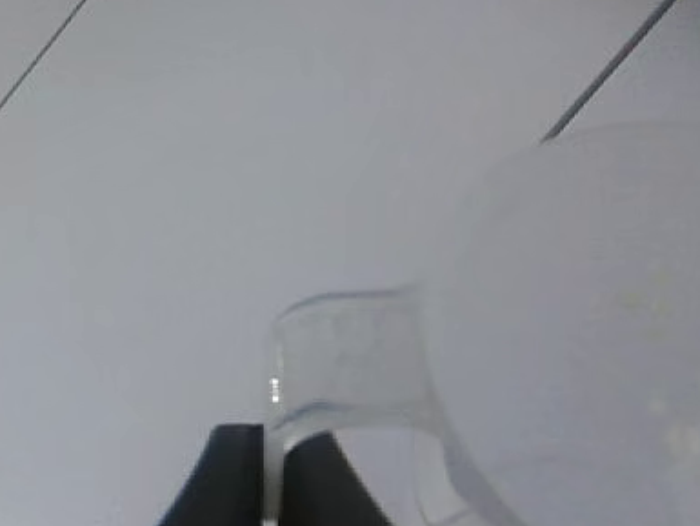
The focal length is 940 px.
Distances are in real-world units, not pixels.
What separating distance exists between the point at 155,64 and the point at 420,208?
7.07 inches

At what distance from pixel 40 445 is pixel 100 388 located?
45mm

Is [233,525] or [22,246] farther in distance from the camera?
[22,246]

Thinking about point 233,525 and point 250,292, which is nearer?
point 233,525

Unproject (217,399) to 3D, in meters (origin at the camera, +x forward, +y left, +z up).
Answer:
(0.469, 0.067, -0.069)

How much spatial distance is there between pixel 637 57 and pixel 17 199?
0.34 meters

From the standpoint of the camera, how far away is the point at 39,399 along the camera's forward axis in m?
0.49

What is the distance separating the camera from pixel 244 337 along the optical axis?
0.47 m

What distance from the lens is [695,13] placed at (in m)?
0.48

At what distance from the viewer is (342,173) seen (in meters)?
0.48

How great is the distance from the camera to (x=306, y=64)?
0.50 m

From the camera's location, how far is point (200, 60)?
0.52m

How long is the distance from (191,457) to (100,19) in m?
0.26

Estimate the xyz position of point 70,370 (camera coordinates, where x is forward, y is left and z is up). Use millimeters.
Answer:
(495, 150, -58)

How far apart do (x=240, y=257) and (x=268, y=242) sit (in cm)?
1.6

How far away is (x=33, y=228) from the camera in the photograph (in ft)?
1.72

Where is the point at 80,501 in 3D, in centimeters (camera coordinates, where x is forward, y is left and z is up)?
(47.5, 13.8, -12.3)

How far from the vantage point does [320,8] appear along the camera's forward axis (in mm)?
510

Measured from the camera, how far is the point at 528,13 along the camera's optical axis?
1.573ft

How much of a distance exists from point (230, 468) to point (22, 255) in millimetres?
451

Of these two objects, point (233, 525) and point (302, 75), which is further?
point (302, 75)
